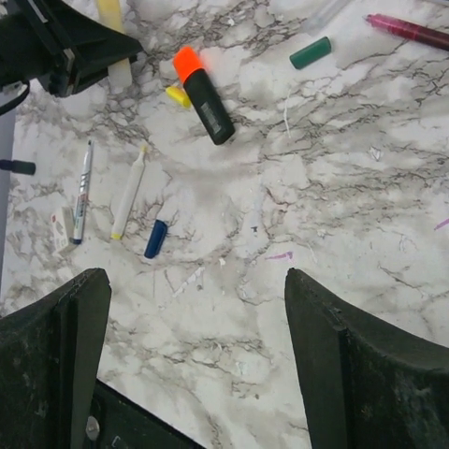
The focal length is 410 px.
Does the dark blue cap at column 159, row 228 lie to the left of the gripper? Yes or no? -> Yes
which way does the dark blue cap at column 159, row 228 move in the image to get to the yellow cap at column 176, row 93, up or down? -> Up
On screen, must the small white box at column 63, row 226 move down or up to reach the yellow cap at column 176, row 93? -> Up
